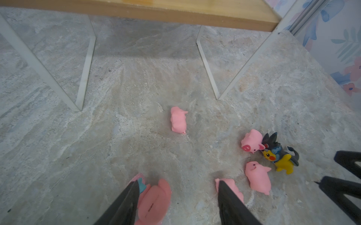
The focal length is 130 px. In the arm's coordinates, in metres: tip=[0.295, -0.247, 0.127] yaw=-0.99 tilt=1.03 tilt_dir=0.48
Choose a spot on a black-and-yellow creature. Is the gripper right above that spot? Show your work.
Black-and-yellow creature: at (279, 155)
Where the gripper would land: (166, 190)
Error right in the picture: about 0.190 m
Error up in the picture: about 0.050 m
Picture right, in the arm's axes = (cos(yaw), sin(yaw)) = (cos(-0.99), sin(-0.99)) = (0.549, -0.836)
Picture up, in the arm's axes = (-sin(yaw), cos(yaw)) = (0.836, 0.549)
Move = error right * picture right + error up * picture up = 0.190 * (0.549, -0.836) + 0.050 * (0.836, 0.549) = (0.146, -0.131) m
New position = tip + move = (0.295, -0.247) + (0.146, -0.131) = (0.441, -0.378) m
Length of the move = sqrt(0.146^2 + (-0.131)^2) = 0.196 m
Lined up (within 0.02 m)? 0.196 >= 0.02, so no
